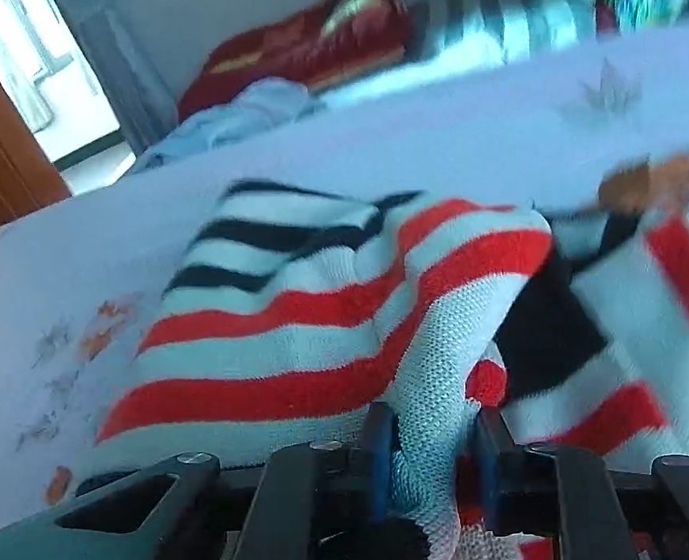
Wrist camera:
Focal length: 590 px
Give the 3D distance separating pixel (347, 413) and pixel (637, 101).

around 28.8 cm

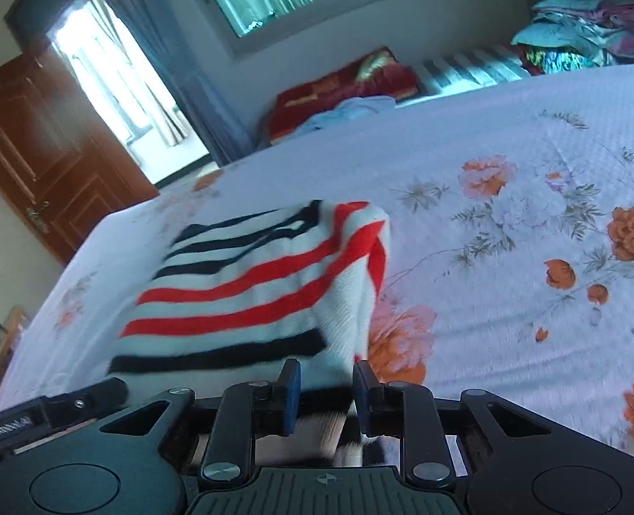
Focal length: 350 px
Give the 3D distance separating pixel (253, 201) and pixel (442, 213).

around 24.5 cm

